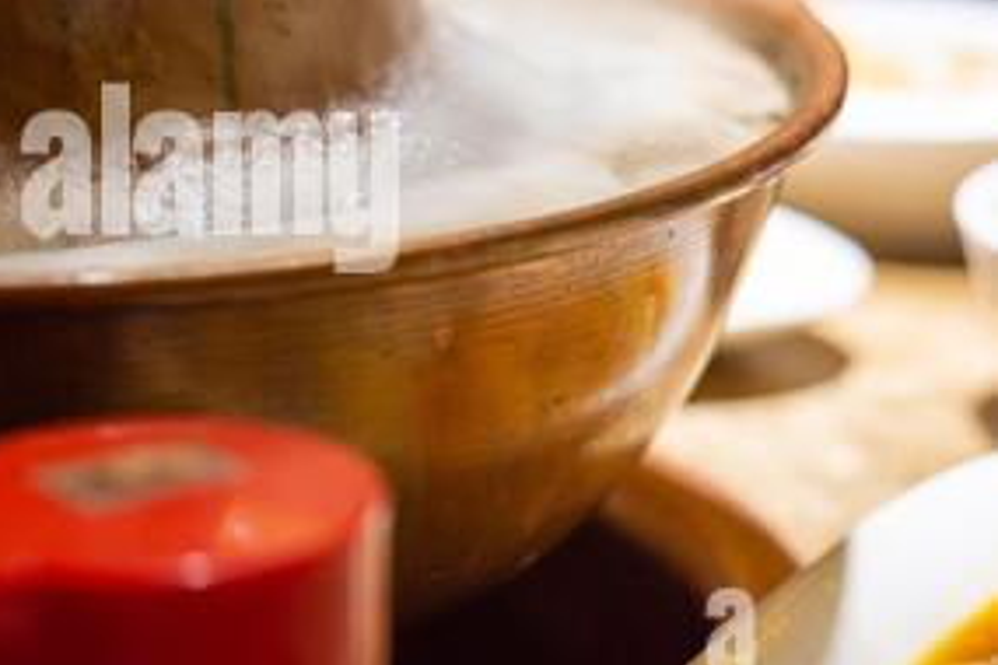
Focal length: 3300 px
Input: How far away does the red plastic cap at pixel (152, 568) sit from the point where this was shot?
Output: The depth is 435mm.
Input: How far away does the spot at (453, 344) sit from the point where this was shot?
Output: The depth is 579mm.
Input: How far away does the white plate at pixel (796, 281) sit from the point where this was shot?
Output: The depth is 828mm.
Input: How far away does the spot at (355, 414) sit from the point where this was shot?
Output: The depth is 575mm.
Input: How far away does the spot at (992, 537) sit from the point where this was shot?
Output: The depth is 665mm.
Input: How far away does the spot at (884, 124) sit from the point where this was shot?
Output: The depth is 910mm.
